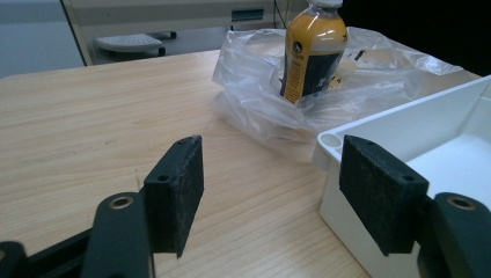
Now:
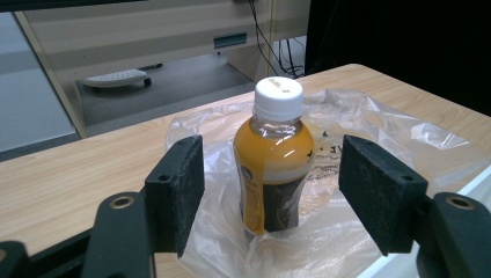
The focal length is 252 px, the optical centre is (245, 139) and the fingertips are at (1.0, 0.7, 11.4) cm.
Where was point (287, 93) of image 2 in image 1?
out of view
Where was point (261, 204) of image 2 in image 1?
[302, 78]
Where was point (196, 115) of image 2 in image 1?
[244, 34]
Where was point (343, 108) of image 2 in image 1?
[362, 43]
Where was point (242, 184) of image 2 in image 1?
[288, 64]
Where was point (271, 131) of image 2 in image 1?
[321, 13]
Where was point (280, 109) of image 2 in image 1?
out of view
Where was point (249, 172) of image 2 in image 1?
[300, 44]
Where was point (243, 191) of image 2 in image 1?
[288, 71]
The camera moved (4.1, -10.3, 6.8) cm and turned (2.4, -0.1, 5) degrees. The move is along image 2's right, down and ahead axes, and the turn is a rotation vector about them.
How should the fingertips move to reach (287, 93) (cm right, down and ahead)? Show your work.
Match in image 1: out of view, so can't triangulate
Depth: about 14.9 cm
Right of the camera = (x - centre x) * depth / focal length = (287 - 245) * 14.9 / 252 = 2.5 cm
Down from the camera = (y - centre y) * depth / focal length = (93 - 139) * 14.9 / 252 = -2.7 cm
Offset = (right, down, depth) - fingertips = (2.5, -2.7, 14.9) - (1.0, 0.7, 11.4) = (1.5, -3.4, 3.5) cm
If I closed now, would that point be between the fingertips? no
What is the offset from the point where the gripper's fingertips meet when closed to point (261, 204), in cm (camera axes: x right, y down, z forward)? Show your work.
Match in image 1: (302, 78)
Lens distortion: small
Without the rotation = (302, 78) rotated by (-2.4, 0.1, -5) degrees = (297, 84)
Parallax in y = 84 - 204 = -120 px
Pixels from centre = 84 - 139 = -55 px
Depth = (focal length * move down - pixels from centre * move ahead) / parallax = (252 * (-10.3) - (-55) * 6.8) / (-120) = (-2595.6 - (-374)) / (-120) = -2221.6 / (-120) = 18.5 cm
Right of the camera = (x - centre x) * depth / focal length = (261 - 245) * 18.5 / 252 = 1.2 cm
Down from the camera = (y - centre y) * depth / focal length = (204 - 139) * 18.5 / 252 = 4.8 cm
Offset = (right, down, depth) - fingertips = (1.2, 4.8, 18.5) - (1.0, 0.7, 11.4) = (0.2, 4.1, 7.1) cm
If I closed now, would that point be between the fingertips? no
